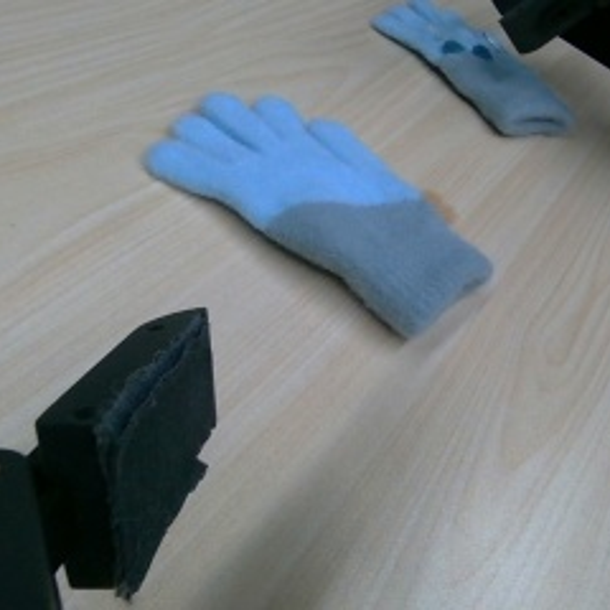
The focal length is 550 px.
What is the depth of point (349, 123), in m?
0.26
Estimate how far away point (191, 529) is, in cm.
13.7
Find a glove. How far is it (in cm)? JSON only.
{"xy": [285, 169], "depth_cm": 21.4}
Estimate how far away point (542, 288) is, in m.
0.23
